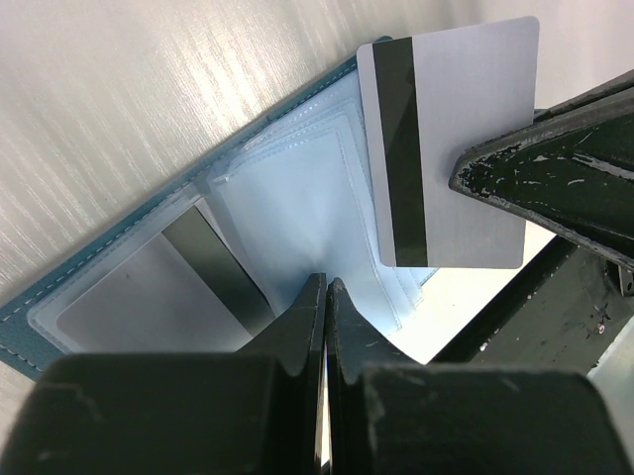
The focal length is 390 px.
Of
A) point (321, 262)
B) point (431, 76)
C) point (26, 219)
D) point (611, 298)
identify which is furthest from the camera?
point (611, 298)

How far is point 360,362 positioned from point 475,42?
0.327 feet

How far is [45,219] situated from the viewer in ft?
0.34

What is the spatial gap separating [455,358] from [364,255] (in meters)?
0.11

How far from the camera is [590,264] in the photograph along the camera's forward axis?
267 millimetres

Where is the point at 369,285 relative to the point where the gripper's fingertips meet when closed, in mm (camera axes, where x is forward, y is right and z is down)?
(14, 19, 1)

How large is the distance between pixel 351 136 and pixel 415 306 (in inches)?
3.57

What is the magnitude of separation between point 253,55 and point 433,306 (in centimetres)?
14.2

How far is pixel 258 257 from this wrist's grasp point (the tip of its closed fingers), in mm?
30

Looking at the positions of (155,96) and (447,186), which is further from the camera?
(447,186)

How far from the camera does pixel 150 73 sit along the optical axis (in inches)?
4.29

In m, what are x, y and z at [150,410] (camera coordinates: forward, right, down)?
(0.031, -0.014, 0.014)

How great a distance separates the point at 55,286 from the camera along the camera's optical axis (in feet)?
0.35

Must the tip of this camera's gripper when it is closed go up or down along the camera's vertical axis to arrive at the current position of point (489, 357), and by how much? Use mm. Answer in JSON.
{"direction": "down", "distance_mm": 53}

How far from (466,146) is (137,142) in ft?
0.34

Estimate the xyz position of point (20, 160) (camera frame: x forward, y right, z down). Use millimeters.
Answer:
(99, -78, -20)

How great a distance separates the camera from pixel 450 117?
12.7 centimetres

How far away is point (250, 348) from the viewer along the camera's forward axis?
0.268ft

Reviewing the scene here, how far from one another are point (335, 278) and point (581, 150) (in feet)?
0.29

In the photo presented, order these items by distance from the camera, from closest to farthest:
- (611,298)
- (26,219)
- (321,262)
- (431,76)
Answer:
(26,219), (431,76), (321,262), (611,298)

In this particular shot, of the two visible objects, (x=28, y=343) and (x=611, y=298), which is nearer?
(x=28, y=343)

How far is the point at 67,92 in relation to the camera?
101mm

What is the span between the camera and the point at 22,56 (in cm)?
9.4

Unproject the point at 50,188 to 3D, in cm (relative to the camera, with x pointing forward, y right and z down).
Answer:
(10.3, -7.4, -1.3)

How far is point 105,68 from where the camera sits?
103 mm

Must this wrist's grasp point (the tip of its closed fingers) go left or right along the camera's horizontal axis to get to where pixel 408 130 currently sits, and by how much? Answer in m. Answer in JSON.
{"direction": "right", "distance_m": 0.029}

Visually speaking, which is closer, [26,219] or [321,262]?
[26,219]
